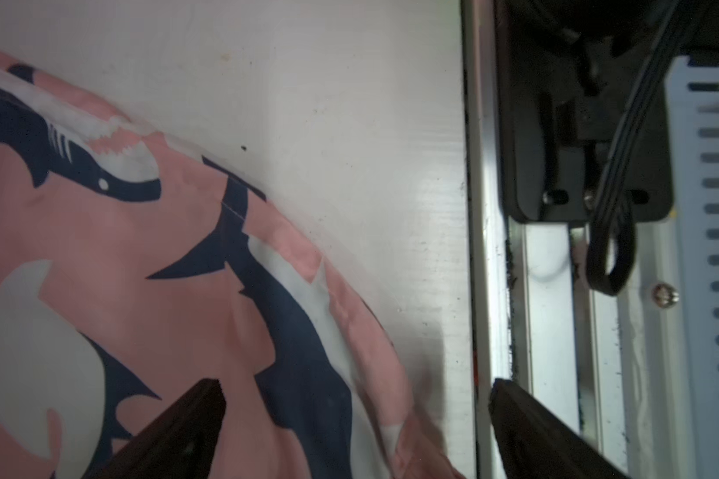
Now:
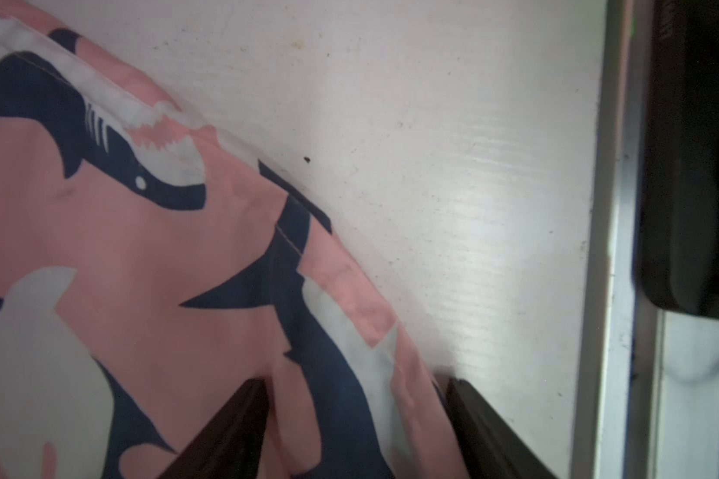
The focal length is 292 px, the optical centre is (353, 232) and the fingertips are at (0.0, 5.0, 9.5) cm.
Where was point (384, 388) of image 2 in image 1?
[324, 312]
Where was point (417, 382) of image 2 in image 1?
[346, 298]
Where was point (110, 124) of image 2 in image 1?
[71, 139]
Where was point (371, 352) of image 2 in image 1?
[310, 286]
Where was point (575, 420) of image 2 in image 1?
[471, 316]
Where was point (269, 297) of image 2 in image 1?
[223, 257]
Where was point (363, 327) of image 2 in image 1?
[300, 268]
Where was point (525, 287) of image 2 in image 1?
[424, 224]
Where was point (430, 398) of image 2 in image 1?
[358, 308]
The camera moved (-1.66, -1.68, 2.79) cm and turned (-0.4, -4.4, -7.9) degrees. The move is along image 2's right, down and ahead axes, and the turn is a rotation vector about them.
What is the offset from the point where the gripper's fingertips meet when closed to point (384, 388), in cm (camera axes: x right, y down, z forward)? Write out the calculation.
Match in image 1: (324, 312)
Lens distortion: small
Without the rotation = (324, 312) rotated by (0.4, 4.4, 7.9) degrees = (336, 306)
Shift in y = 306 - 388 = -82 px
Pixels from centre = 306 - 232 = 74 px
Depth = (focal length * move down - pixels from centre * move ahead) / shift = (292 * (-1.68) - 74 * 2.79) / (-82) = (-490.56 - 206.46) / (-82) = -697.02 / (-82) = 8.5 cm
Right of the camera ≈ 0.9 cm
Down from the camera ≈ 4.3 cm
Offset = (right, down, depth) - fingertips = (0.9, 4.3, 8.5) - (0.0, 5.0, 9.5) = (0.9, -0.7, -1.0) cm
Would closing now pinch that exact spot? maybe
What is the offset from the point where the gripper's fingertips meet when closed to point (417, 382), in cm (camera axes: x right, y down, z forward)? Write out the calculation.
Match in image 1: (346, 298)
Lens distortion: small
Without the rotation = (346, 298) rotated by (0.4, 4.4, 7.9) degrees = (360, 296)
Shift in y = 296 - 382 = -86 px
Pixels from centre = 296 - 232 = 64 px
Depth = (focal length * move down - pixels from centre * move ahead) / shift = (292 * (-1.68) - 64 * 2.79) / (-86) = (-490.56 - 178.56) / (-86) = -669.12 / (-86) = 7.8 cm
Right of the camera ≈ 1.7 cm
Down from the camera ≈ 3.8 cm
Offset = (right, down, depth) - fingertips = (1.7, 3.8, 7.8) - (0.0, 5.0, 9.5) = (1.7, -1.2, -1.7) cm
Would closing now pinch that exact spot? no
